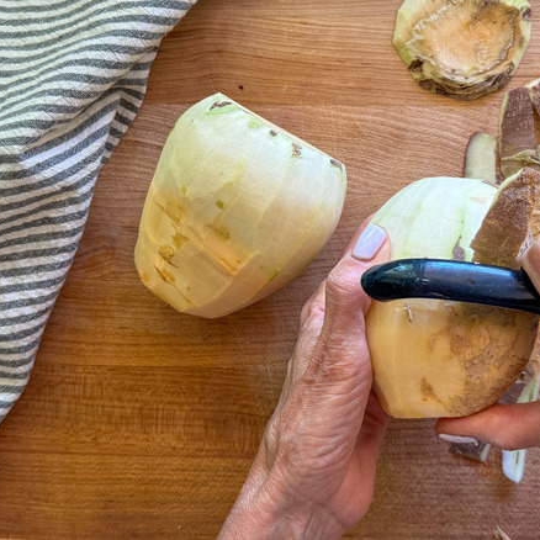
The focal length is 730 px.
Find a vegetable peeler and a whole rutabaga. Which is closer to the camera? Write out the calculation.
Vegetable peeler: at (476, 285), depth ≈ 25.8 cm
Whole rutabaga: at (233, 210), depth ≈ 32.3 cm
Comparison: 25.8 < 32.3
Closer: vegetable peeler
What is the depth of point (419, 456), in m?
0.384
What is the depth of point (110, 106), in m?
0.382
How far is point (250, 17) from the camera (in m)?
0.401
